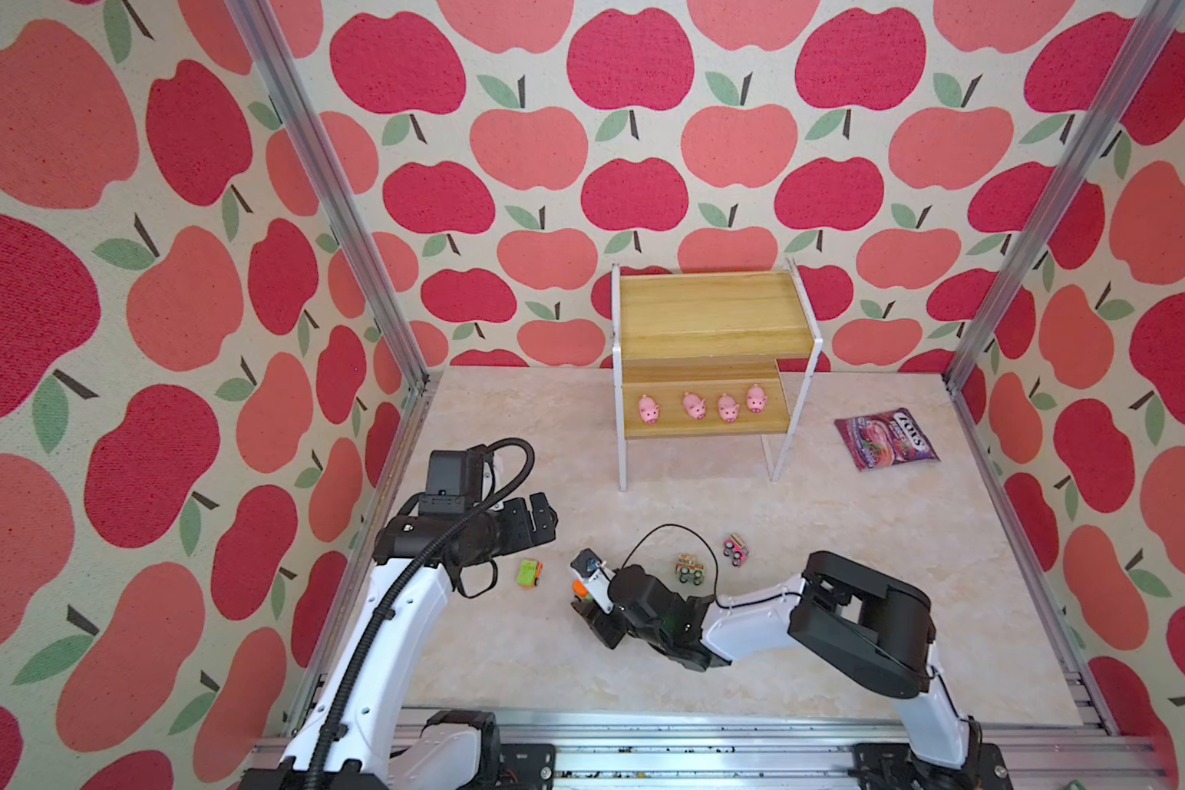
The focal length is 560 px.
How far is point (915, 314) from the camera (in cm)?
116.0
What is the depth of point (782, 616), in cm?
55.9
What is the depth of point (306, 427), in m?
0.89
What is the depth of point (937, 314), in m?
1.16
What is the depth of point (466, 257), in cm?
105.0
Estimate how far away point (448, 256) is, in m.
1.05
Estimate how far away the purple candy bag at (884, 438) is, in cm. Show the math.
Real size ≈ 15.8 cm
Edge pixels: (843, 444), (924, 433)
Apparent size = √((924 − 843)² + (444 − 433)²) = 82 px
Distance from the camera = focal length × real size ÷ apparent size = 560 × 15.8 ÷ 82 = 107.9 cm
